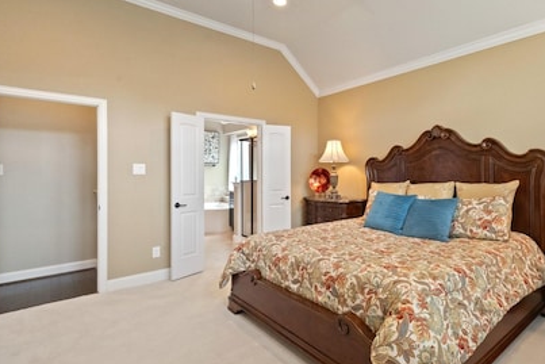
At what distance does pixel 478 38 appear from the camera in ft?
10.5

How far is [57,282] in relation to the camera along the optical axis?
165 inches

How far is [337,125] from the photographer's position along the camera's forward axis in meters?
5.15

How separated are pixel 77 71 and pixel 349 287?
3526 mm

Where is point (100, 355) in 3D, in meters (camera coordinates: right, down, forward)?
(-1.18, 1.22, 2.41)

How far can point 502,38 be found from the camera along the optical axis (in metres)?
3.05

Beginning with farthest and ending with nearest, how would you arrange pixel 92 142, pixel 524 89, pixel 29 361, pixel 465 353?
pixel 92 142, pixel 524 89, pixel 29 361, pixel 465 353

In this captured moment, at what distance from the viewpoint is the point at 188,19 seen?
4.20 meters

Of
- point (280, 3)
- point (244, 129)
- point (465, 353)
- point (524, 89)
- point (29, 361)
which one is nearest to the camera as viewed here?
point (465, 353)

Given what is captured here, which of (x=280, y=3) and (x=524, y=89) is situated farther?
(x=280, y=3)

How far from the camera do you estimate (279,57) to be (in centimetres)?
505

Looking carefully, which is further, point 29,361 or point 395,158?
point 395,158

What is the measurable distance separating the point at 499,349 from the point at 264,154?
363 cm

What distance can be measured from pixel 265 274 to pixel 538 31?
346 cm

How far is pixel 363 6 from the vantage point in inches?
142

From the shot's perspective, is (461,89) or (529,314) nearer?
(529,314)

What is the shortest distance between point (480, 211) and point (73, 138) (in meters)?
5.06

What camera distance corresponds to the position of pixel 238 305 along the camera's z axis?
9.66ft

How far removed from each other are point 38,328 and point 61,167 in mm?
2393

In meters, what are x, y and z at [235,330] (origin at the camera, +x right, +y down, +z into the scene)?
(-0.27, 1.21, 2.66)

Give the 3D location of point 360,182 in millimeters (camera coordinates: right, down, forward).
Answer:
(1401, -3, 4796)

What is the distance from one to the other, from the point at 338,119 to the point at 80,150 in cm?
379

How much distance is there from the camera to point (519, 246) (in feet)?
7.85
